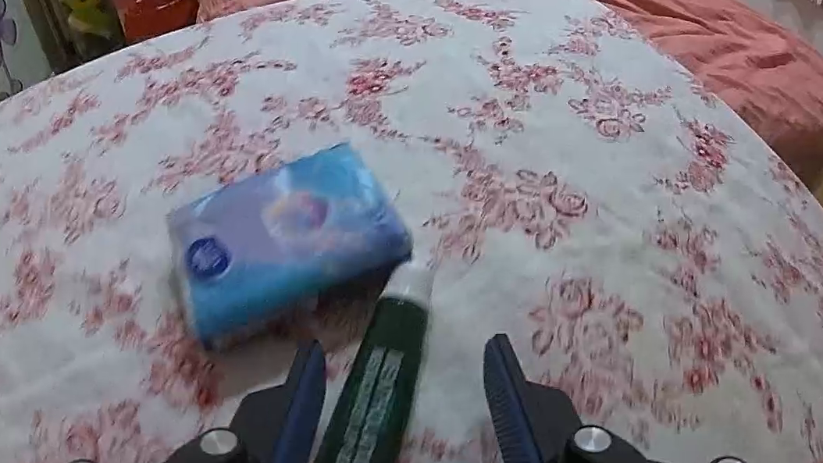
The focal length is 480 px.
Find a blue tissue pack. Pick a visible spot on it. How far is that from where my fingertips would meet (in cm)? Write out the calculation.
Where the fingertips would meet: at (407, 362), depth ≈ 13.1 cm
Blue tissue pack: at (285, 247), depth ≈ 14.1 cm
Ahead = object depth - fingertip depth = 14.1 - 13.1 = 1.0 cm
Right of the fingertips ≈ -3.6 cm
Down from the fingertips ≈ -3.2 cm
Distance = √(ahead² + right² + down²) = √(1.0² + (-3.6)² + (-3.2)²) = 4.9 cm
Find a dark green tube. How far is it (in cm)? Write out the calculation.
Location: (379, 399)
Opposite edges: (342, 389), (412, 407)
Size in pixels = √((412 - 342)² + (407 - 389)²) = 72 px
True size ≈ 1.9 cm
Depth = focal length × true size / size in pixels = 480 × 1.9 / 72 = 12.7 cm
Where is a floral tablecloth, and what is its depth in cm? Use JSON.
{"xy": [19, 352], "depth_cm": 13.4}
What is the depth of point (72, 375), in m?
0.131
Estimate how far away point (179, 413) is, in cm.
12.6
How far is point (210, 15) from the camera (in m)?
0.950
